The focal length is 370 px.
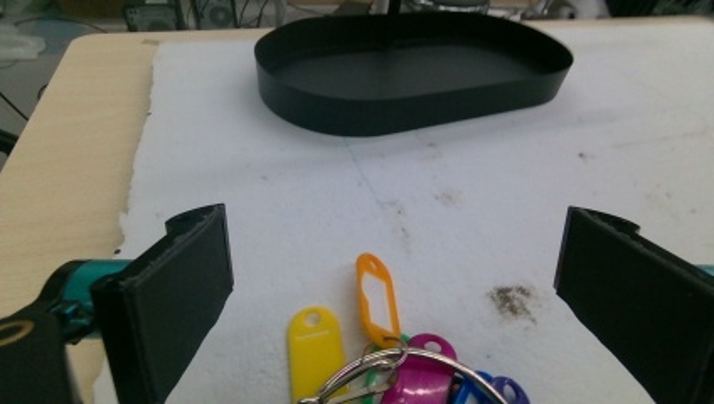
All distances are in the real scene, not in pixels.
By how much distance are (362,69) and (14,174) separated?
271mm

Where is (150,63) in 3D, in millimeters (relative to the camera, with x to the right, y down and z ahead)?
(-198, -134, 348)

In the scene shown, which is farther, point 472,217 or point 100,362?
point 472,217

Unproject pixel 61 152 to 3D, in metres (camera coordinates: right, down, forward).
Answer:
(-0.202, -0.034, 0.248)

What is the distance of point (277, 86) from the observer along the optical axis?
0.844 ft

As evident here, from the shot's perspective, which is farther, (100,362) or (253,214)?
(253,214)

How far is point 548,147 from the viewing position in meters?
0.28

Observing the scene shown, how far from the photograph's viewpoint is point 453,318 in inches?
6.64

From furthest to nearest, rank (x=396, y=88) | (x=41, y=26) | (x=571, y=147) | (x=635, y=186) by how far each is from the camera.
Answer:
(x=41, y=26), (x=396, y=88), (x=571, y=147), (x=635, y=186)

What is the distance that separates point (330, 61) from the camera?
0.35 m

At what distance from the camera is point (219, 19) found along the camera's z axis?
148.5cm

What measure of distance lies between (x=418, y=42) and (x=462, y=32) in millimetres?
54

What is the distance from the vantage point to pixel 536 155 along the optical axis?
270 mm

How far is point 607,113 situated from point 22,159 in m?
0.46

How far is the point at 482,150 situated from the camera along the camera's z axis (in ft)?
0.88

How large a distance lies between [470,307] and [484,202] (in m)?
0.08

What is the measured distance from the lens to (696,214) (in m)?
0.24
